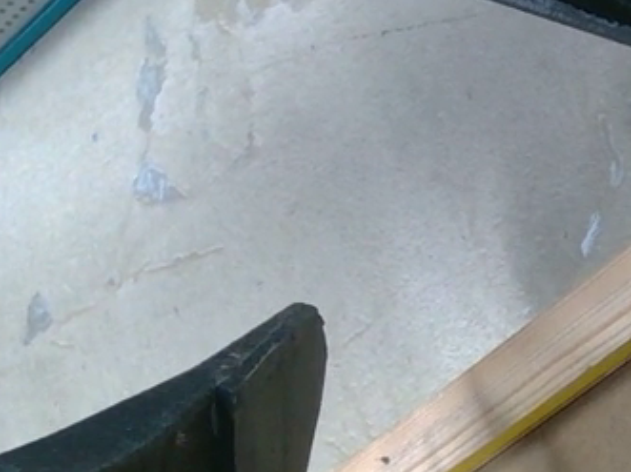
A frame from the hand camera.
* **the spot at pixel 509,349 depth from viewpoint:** 16 centimeters
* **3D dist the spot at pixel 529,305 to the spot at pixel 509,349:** 2 centimeters
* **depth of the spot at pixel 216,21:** 28 centimeters
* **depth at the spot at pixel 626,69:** 17 centimeters
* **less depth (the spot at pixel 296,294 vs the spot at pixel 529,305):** The spot at pixel 529,305
